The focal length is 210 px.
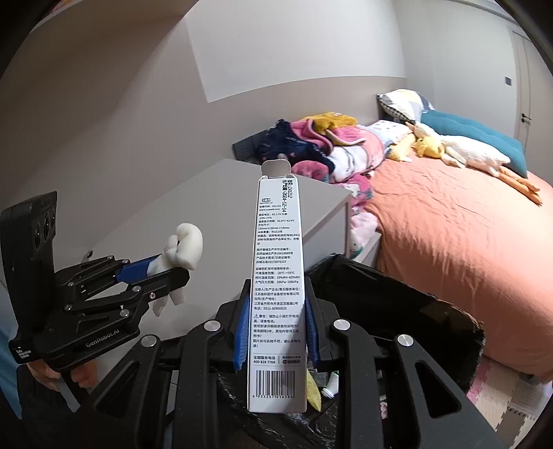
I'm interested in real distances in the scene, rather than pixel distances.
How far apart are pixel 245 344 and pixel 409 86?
2940 mm

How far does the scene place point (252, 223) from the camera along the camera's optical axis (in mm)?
396

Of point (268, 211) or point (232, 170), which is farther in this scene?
point (232, 170)

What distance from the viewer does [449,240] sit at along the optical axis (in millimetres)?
590

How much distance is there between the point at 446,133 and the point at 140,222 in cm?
188.9

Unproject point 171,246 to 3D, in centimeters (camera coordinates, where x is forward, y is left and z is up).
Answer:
(15.6, 8.5, -1.1)

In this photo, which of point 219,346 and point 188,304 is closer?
point 219,346

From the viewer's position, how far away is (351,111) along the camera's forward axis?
1.138m

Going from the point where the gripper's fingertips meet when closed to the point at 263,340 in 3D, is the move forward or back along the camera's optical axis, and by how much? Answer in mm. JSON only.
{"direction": "back", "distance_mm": 39}

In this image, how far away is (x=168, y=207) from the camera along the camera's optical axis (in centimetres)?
53.3

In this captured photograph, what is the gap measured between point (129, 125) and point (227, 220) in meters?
0.424

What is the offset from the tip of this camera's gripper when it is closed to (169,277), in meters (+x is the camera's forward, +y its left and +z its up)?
(0.019, 0.085, 0.001)

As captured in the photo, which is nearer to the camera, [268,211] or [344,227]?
[268,211]

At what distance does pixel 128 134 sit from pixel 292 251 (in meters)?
0.619

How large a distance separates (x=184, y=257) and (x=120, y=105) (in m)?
0.576

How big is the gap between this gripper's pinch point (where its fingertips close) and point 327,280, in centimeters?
31.0

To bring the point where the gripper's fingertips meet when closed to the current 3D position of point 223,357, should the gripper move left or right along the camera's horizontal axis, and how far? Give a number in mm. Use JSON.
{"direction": "left", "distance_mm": 21}

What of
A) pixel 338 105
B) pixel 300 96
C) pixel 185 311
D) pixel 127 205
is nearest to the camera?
pixel 185 311

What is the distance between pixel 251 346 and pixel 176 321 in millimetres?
234

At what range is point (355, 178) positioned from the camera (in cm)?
79.2

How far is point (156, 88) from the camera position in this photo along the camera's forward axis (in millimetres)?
437

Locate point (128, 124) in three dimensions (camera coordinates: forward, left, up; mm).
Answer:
(431, 422, 307)

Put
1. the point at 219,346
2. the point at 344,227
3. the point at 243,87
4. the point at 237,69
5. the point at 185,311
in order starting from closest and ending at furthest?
the point at 219,346 < the point at 185,311 < the point at 344,227 < the point at 237,69 < the point at 243,87

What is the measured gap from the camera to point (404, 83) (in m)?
1.682

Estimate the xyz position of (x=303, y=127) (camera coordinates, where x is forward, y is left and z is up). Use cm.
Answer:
(68.9, -9.3, 37.6)

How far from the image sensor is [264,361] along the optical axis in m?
0.085

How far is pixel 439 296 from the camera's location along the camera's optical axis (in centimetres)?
60.4
